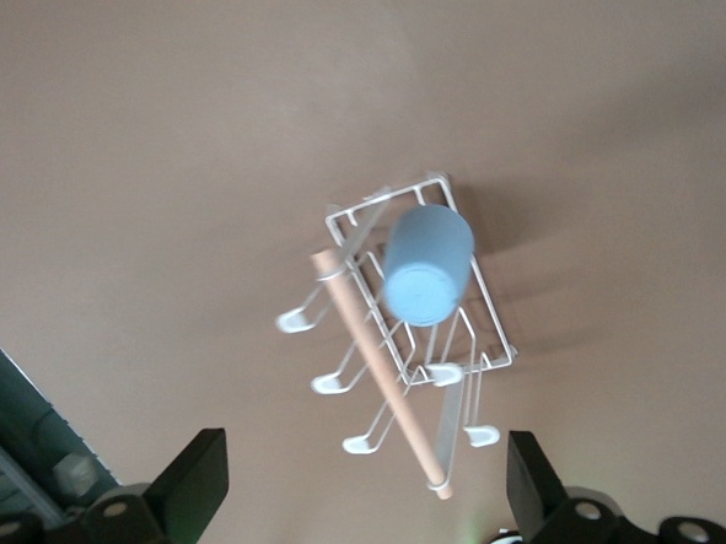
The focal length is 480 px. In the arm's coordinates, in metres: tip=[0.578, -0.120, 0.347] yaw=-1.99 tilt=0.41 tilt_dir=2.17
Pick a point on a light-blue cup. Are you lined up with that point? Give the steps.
Light-blue cup: pixel (426, 268)
Where the gripper would land: (443, 247)
Offset right in the image ≈ -0.009 m
Offset up in the image ≈ -0.009 m
Image right, in the arm's axes = (cos(yaw), sin(yaw)) = (cos(-1.99), sin(-1.99)) = (-0.407, -0.913)
Image up, in the arm's axes = (-sin(yaw), cos(yaw)) = (0.913, -0.407)
Move = offset right · image right + offset up · image up = -0.009 · (-0.407, -0.913) + (-0.009) · (0.913, -0.407) = (-0.005, 0.012) m
Target = tip + move = (0.578, -0.120) + (-0.005, 0.012) = (0.573, -0.108) m
Length of the move = √((-0.005)² + 0.012²) = 0.013 m
Lined up (within 0.02 m)? 0.013 < 0.02, so yes
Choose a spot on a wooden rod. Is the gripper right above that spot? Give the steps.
Wooden rod: pixel (375, 348)
Where the gripper would land: (443, 247)
Offset right in the image ≈ -0.047 m
Offset up in the image ≈ -0.072 m
Image right, in the arm's axes = (cos(yaw), sin(yaw)) = (cos(-1.99), sin(-1.99)) = (-0.407, -0.913)
Image up, in the arm's axes = (-sin(yaw), cos(yaw)) = (0.913, -0.407)
Move = offset right · image right + offset up · image up = -0.047 · (-0.407, -0.913) + (-0.072) · (0.913, -0.407) = (-0.047, 0.072) m
Target = tip + move = (0.578, -0.120) + (-0.047, 0.072) = (0.531, -0.048) m
Length of the move = √((-0.047)² + 0.072²) = 0.086 m
Lined up (within 0.02 m)? 0.086 ≥ 0.02, so no
